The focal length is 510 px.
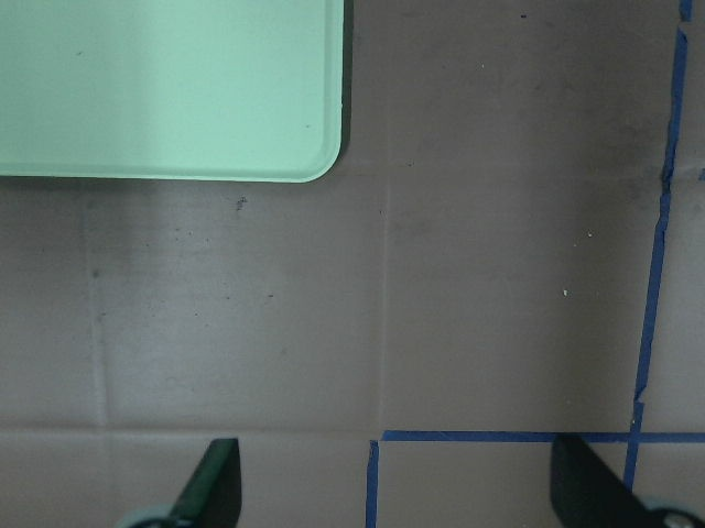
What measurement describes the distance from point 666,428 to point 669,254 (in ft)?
0.525

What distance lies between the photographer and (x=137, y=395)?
1.488 ft

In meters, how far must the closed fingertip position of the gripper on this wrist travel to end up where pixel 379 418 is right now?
0.308

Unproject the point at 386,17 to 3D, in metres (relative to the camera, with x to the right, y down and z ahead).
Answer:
(0.024, -0.193, 0.398)

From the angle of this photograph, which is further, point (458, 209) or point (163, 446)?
point (163, 446)

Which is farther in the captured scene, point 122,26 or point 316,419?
point 316,419

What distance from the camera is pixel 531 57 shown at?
40.4 cm

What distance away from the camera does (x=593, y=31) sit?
400 millimetres

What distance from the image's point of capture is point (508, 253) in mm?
432

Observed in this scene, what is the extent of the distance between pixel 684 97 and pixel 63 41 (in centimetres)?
49.4

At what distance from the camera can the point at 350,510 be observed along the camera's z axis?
1.554 ft

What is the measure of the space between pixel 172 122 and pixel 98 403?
255 millimetres

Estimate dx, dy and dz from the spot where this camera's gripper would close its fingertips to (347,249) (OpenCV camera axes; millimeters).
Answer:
(-18, -70, 271)

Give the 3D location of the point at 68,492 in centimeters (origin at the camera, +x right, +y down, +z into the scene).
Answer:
(-26.4, 21.1, 47.1)

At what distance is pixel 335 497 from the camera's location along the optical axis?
0.471 m

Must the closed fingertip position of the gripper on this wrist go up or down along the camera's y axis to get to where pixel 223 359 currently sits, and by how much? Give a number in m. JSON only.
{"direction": "down", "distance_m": 0.026}

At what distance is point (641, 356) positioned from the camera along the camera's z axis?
44.8cm

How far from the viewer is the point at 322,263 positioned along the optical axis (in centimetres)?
43.3

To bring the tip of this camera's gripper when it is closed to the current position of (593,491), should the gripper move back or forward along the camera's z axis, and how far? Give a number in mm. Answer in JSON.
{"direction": "back", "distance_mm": 42}

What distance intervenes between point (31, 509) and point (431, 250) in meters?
0.441

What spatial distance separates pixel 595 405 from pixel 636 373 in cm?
4.5

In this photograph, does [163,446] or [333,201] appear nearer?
[333,201]

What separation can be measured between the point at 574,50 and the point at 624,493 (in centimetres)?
38.2

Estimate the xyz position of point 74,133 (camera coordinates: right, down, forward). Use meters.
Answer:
(-0.226, -0.105, 0.412)

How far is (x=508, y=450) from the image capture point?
1.520 feet
